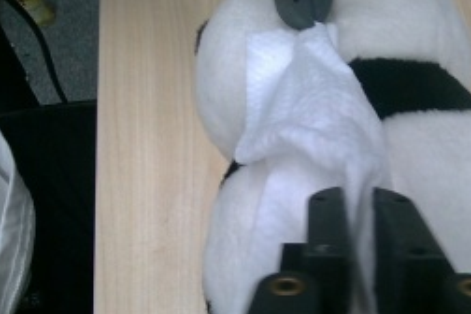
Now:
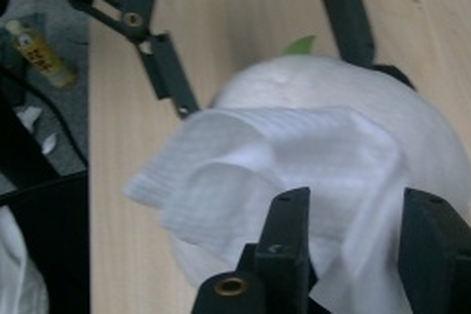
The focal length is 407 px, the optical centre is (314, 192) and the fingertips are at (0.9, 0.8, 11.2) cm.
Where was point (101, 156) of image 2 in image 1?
[110, 87]
